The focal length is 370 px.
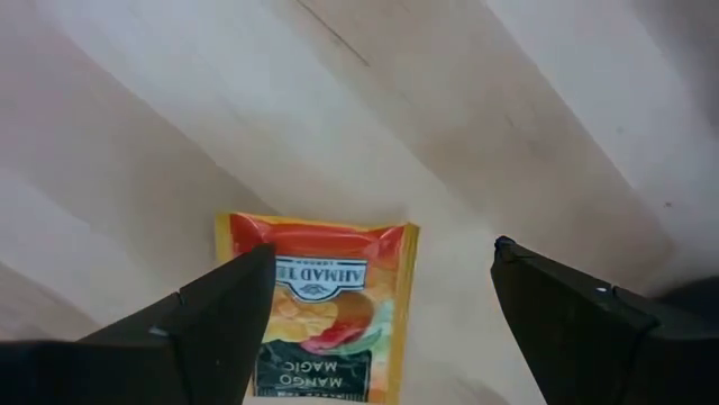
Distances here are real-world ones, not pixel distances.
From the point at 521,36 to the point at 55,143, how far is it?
14.1 centimetres

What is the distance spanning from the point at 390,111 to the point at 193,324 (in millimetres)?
78

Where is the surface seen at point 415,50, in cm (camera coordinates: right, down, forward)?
(1.7, -4.3, 10.6)

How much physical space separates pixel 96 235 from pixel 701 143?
0.201 m

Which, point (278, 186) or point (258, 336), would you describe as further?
point (278, 186)

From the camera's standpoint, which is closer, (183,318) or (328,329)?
(183,318)

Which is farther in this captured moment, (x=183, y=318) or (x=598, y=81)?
(x=598, y=81)

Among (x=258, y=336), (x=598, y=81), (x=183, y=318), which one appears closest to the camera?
(x=183, y=318)

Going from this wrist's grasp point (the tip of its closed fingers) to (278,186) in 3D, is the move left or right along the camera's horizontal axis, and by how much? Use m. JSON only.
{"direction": "left", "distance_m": 0.035}

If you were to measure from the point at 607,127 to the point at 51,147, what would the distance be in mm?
172

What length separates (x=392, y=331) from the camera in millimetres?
131

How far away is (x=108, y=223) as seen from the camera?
0.115 meters

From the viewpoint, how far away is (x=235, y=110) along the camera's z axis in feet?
0.352

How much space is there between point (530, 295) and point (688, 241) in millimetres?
92

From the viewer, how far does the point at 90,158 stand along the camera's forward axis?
0.108m

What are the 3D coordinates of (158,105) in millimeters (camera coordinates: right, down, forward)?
(-57, -27, 105)

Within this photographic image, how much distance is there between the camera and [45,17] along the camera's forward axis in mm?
97

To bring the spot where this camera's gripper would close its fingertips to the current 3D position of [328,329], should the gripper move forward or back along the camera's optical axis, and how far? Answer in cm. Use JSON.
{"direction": "forward", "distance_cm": 1.8}

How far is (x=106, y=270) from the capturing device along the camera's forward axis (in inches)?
4.72

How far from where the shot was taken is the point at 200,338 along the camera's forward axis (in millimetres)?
64

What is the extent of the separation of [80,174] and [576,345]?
138 mm

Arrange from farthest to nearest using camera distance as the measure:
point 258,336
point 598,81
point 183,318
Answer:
point 598,81 → point 258,336 → point 183,318

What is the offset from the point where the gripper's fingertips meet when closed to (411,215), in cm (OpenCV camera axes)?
(0.8, -1.3, 1.2)

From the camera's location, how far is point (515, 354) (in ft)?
0.469

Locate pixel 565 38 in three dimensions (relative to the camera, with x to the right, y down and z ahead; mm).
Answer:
(62, -48, 108)

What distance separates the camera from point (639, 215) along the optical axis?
5.03 inches

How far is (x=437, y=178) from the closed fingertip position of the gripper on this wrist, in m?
0.031
